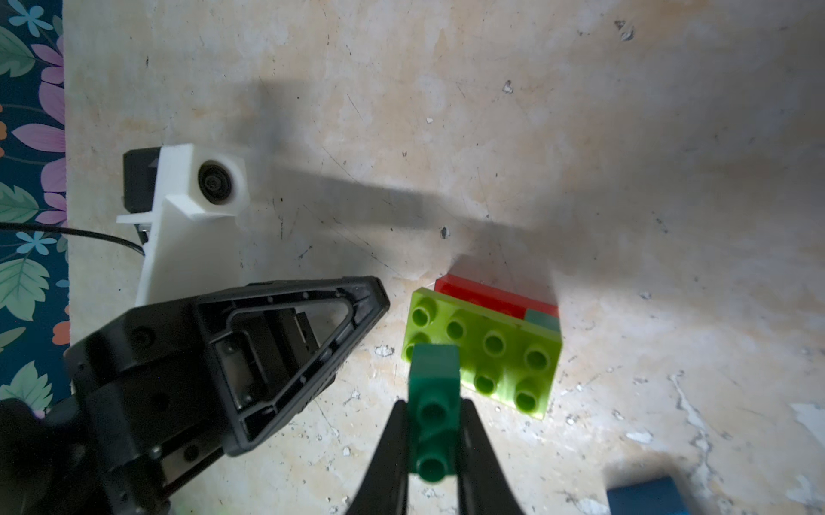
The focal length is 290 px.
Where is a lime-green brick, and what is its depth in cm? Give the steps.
Position in the image: (508, 349)
Edges: (406, 328), (553, 377)
Size in pixels = √((553 − 406)² + (377 − 328)²) = 155 px
Physical size ≈ 6.1 cm
Distance = focal length × physical size ÷ size in pixels = 290 × 6.1 ÷ 155 = 11.4 cm
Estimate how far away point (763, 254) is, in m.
0.121
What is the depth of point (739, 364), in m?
0.126
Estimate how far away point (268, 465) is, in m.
0.246
